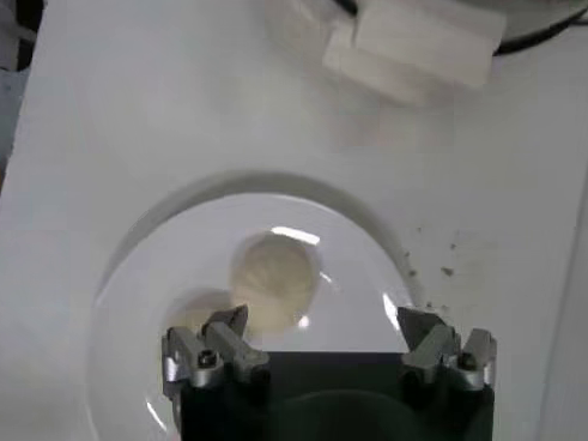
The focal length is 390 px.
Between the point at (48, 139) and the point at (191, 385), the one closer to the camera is the point at (191, 385).
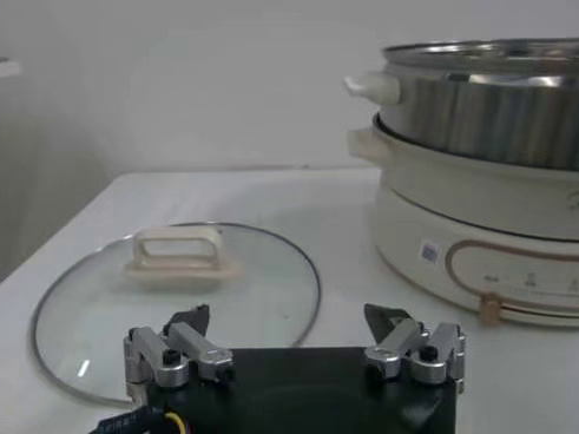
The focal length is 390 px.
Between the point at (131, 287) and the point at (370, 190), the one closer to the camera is the point at (131, 287).
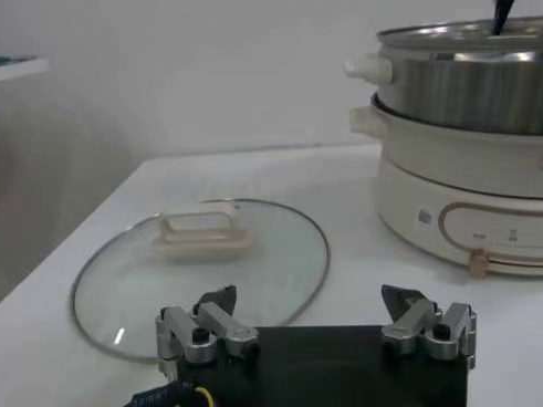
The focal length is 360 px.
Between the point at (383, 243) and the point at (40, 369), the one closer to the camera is the point at (40, 369).
